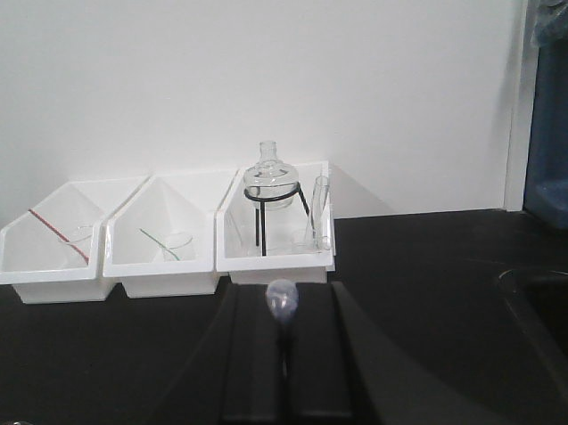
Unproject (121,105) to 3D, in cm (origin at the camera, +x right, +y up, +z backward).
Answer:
(-26.5, 17.5, -71.8)

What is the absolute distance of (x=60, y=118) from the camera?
0.736m

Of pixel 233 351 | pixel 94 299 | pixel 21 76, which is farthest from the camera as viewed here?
pixel 21 76

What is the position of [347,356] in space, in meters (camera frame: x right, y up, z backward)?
(0.012, -0.028, -0.087)

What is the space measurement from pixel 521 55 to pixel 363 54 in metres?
0.225

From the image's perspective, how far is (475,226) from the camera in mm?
701

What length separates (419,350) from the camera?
1.600 feet

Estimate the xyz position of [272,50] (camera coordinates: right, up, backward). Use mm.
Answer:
(-17, 246, -662)

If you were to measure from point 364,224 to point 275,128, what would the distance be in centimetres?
22.1

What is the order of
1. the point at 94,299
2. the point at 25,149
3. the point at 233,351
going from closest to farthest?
1. the point at 233,351
2. the point at 94,299
3. the point at 25,149

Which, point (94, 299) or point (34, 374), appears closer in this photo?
point (34, 374)

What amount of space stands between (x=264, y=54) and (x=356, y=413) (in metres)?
0.652

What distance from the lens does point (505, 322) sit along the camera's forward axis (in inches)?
20.09

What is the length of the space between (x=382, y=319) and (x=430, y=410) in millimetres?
491

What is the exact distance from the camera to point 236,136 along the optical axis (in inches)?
28.61

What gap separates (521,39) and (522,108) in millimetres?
99

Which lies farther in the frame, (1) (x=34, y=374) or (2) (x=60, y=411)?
(1) (x=34, y=374)

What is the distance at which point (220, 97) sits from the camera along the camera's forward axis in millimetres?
699

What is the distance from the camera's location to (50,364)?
1.755 feet

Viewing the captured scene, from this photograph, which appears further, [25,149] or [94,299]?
[25,149]

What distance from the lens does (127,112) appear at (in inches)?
28.46

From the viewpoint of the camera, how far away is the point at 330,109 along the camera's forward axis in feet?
2.280

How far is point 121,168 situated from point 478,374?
622 millimetres
